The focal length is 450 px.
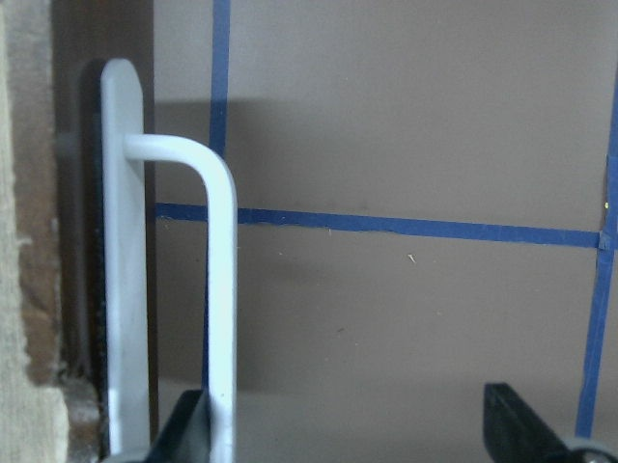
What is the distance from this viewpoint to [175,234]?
0.279 m

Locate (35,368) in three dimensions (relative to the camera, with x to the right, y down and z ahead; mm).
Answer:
(-67, 34, 106)

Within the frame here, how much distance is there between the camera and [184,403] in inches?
5.23

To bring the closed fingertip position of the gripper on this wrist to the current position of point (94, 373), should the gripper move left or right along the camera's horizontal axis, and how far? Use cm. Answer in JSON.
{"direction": "left", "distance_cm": 6.9}

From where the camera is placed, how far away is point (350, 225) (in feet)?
0.899

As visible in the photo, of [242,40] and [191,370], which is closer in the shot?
[242,40]

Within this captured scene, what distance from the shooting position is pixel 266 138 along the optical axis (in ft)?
0.890

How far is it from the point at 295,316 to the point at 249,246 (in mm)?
53

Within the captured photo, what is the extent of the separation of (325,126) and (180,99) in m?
0.090

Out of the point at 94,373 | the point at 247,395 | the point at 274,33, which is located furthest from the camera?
the point at 247,395

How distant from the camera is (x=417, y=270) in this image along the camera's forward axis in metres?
0.275

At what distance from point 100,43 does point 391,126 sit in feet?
0.596

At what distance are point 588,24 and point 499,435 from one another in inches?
9.60

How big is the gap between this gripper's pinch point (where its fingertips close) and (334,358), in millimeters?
124

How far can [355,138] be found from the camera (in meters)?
0.269

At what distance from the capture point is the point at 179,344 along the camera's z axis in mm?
285

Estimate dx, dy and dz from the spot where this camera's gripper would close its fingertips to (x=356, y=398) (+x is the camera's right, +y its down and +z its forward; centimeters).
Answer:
(1.6, 4.8, 12.4)

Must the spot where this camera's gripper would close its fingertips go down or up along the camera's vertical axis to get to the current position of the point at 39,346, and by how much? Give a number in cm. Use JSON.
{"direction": "up", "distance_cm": 3.2}

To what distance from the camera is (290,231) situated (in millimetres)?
276

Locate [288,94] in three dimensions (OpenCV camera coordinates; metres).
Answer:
(-0.016, -0.081, 0.268)

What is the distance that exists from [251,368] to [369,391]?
0.076m

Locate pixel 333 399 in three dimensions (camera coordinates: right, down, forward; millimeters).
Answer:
(12, 109, 284)

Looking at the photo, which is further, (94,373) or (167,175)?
(167,175)

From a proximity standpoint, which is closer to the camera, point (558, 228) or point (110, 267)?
point (110, 267)

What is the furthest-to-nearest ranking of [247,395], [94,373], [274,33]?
[247,395]
[274,33]
[94,373]

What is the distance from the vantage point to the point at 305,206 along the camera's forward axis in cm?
27.4

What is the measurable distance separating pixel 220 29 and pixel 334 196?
0.396ft
